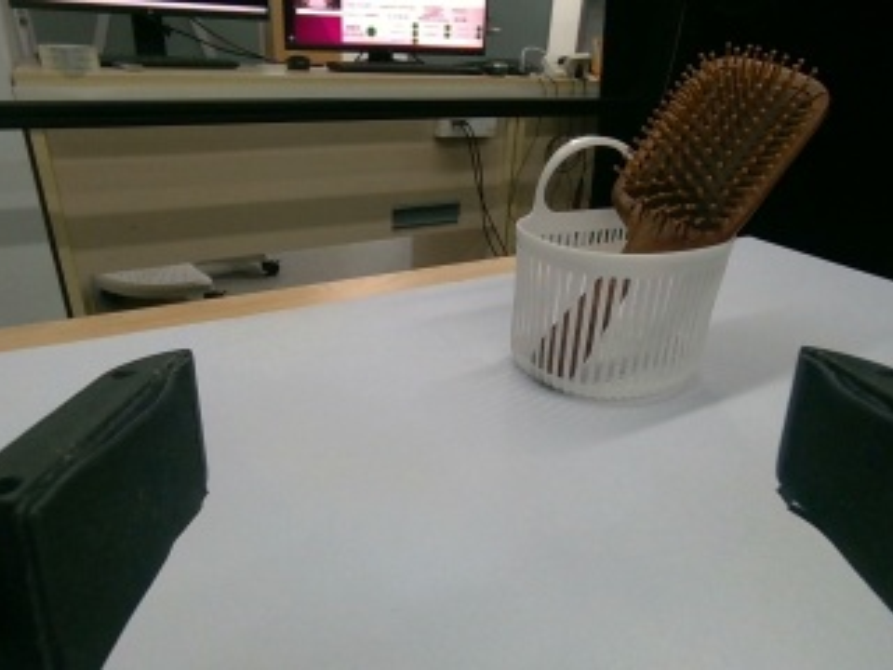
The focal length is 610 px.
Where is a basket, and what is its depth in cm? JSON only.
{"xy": [609, 319], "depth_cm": 34.1}
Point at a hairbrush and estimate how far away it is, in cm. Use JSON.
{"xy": [729, 129], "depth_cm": 34.7}
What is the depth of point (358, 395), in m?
0.36
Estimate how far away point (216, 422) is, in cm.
33.0
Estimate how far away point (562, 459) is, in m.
0.31
